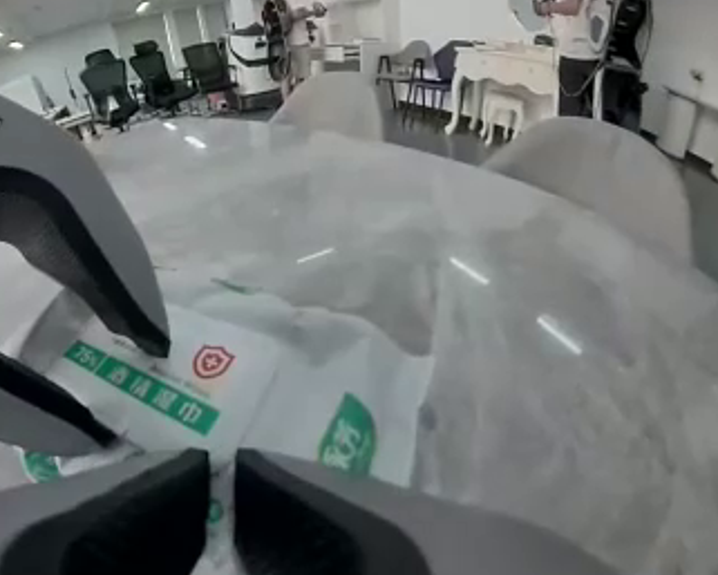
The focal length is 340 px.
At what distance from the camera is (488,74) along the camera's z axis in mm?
2815

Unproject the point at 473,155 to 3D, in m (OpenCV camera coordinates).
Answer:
(1.000, -1.077, 2.892)

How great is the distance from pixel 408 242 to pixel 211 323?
0.193m

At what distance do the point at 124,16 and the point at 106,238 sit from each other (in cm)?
705.4

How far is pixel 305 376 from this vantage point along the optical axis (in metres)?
0.135

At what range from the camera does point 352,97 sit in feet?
2.209

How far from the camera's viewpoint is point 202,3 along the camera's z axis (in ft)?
13.969

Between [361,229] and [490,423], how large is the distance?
18.8 cm

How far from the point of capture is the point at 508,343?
0.216 m

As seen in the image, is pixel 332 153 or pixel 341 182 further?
pixel 332 153

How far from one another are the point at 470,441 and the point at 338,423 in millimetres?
74

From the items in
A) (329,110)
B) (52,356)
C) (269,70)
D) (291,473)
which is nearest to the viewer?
(291,473)

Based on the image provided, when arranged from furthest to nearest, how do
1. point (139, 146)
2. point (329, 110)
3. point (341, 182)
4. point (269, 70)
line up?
point (269, 70) → point (329, 110) → point (139, 146) → point (341, 182)

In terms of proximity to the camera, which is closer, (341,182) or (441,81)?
(341,182)

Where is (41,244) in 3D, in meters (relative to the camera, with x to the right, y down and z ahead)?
(-0.120, -0.017, 0.090)

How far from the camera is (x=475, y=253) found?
0.945 feet

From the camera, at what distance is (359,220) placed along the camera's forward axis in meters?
0.315

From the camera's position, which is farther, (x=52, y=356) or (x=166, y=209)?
(x=166, y=209)

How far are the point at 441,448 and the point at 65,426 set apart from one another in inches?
6.23

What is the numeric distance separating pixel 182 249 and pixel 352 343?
192 mm

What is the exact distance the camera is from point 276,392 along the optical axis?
0.128 meters

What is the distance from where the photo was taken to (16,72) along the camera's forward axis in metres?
3.203

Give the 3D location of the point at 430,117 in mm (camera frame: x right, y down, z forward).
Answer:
(880, -1845, 3724)
